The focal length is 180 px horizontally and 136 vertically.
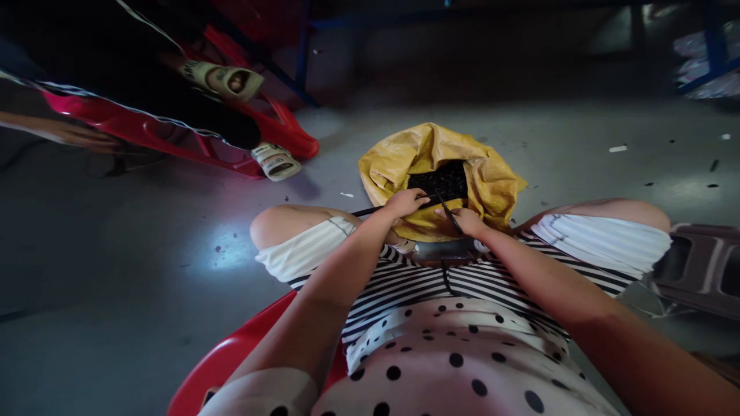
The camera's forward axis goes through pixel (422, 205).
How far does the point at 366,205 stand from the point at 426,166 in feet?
1.380

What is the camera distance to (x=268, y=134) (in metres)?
0.680

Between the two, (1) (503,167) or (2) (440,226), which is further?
(2) (440,226)

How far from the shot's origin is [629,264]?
0.281 meters

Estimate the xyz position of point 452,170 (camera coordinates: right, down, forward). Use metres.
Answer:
(0.105, -0.163, 0.649)

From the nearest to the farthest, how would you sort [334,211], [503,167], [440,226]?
[334,211], [503,167], [440,226]

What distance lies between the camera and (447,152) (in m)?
0.524

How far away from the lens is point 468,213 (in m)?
0.421

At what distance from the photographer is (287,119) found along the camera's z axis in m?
0.775

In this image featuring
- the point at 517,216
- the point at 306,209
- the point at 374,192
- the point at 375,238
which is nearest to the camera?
the point at 375,238

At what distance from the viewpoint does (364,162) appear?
66.8cm

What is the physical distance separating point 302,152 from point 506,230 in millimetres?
970

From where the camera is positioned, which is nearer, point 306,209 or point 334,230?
point 334,230

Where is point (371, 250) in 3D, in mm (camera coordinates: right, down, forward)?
(-89, 101, 316)

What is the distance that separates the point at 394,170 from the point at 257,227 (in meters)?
0.398

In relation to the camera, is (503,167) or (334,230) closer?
(334,230)

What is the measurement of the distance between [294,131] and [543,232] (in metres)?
1.000

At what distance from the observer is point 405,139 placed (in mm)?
592

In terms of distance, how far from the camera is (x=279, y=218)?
33.4 cm

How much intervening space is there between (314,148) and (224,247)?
32.14 inches

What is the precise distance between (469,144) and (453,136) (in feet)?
0.182

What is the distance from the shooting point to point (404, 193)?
0.413 m

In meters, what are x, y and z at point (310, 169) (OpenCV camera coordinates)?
(-0.575, -0.245, 0.933)
